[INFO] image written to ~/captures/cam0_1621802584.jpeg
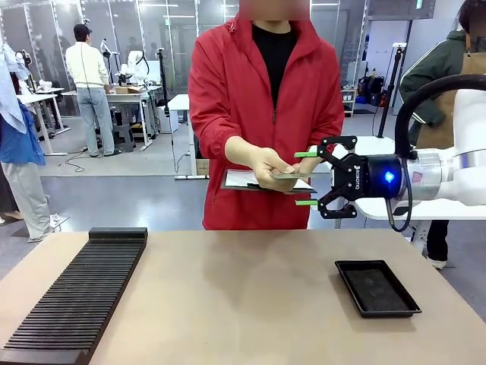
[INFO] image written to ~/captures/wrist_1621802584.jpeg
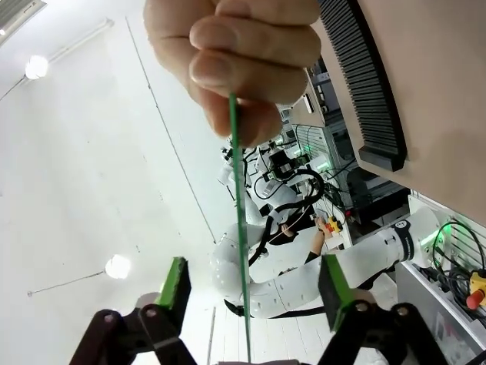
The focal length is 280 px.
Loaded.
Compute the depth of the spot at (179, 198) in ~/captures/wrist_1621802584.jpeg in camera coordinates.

The depth is 17.4 feet.

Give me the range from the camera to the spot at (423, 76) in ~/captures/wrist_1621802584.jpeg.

It's about 1.3 feet away.

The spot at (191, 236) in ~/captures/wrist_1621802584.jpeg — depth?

About 18.2 feet from the camera.

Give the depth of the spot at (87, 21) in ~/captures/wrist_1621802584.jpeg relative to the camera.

I'd estimate 12.9 feet.

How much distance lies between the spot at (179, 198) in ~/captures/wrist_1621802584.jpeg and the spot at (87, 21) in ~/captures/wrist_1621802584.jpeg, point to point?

Roughly 12.8 feet.

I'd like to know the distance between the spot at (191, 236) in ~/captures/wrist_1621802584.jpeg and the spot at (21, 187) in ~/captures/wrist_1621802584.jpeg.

About 12.5 feet.

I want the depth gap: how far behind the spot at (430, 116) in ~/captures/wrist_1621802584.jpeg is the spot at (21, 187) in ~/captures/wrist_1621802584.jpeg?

The spot at (21, 187) in ~/captures/wrist_1621802584.jpeg is 13.0 feet farther back.

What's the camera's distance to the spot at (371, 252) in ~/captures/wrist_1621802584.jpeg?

It's roughly 2.3 feet from the lens.

